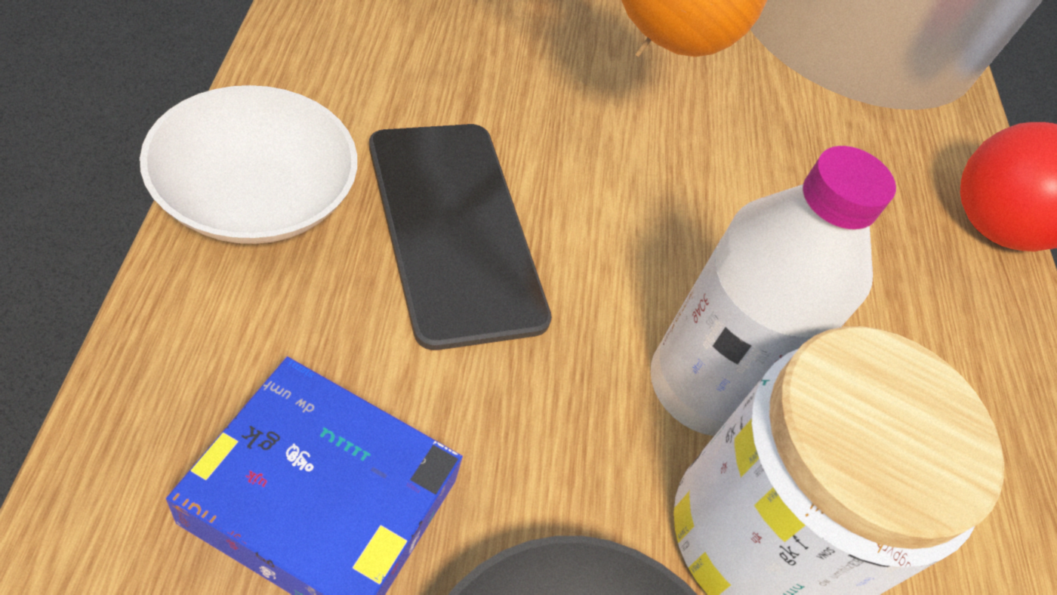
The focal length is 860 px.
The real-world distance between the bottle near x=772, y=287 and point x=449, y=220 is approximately 19 centimetres.
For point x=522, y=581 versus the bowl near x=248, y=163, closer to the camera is point x=522, y=581.
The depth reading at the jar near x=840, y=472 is 28 centimetres.
